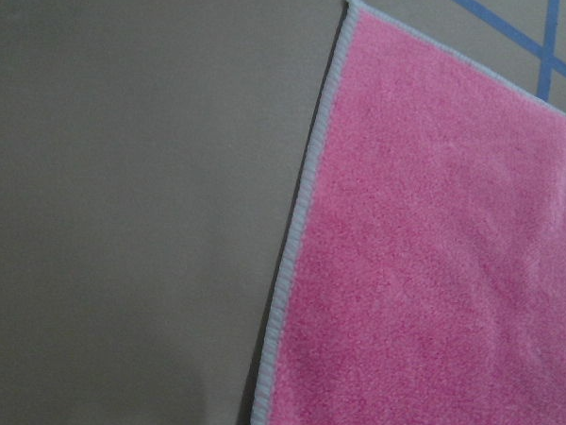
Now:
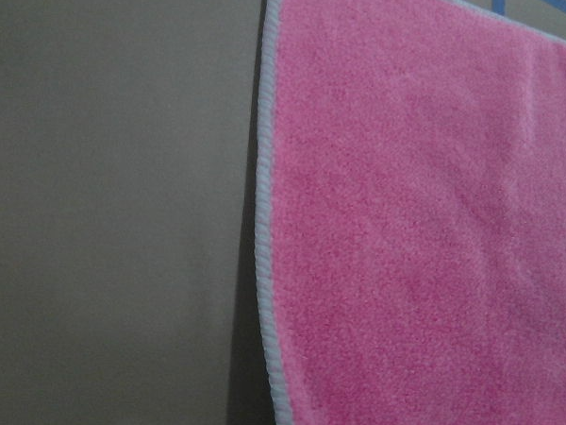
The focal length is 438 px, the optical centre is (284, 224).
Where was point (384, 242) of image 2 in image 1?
[404, 296]
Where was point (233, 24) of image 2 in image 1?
[300, 72]
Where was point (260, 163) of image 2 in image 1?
[298, 203]
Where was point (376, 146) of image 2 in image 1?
[411, 205]
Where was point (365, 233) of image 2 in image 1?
[388, 284]
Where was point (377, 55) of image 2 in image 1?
[425, 121]
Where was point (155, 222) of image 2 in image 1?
[198, 239]
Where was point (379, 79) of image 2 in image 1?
[424, 143]
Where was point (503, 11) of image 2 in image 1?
[547, 98]
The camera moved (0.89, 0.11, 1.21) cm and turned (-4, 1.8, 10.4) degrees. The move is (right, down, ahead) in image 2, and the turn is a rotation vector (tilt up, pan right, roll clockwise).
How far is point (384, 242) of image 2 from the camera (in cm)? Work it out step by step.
Same point in image 1: (404, 296)
Lens distortion: small
Corrected for the turn = (404, 296) rotated by (4, -1.8, -10.4) degrees = (397, 243)
Disparity in x = 397 - 384 = 13 px
Pixels from centre = 397 - 284 = 113 px
Depth = (focal length × move right - pixels from centre × move ahead) / disparity = (438 × 0.89 - 113 × 1.21) / 13 = (389.82 - 136.73) / 13 = 253.09 / 13 = 19.5 cm
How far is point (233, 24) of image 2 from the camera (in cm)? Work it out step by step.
Same point in image 1: (300, 72)
Lens distortion: small
Corrected for the turn = (300, 72) rotated by (4, -1.8, -10.4) degrees = (255, 38)
Disparity in x = 255 - 233 = 22 px
Pixels from centre = 255 - 284 = -29 px
Depth = (focal length × move right - pixels from centre × move ahead) / disparity = (438 × 0.89 - (-29) × 1.21) / 22 = (389.82 - (-35.09)) / 22 = 424.91 / 22 = 19.3 cm
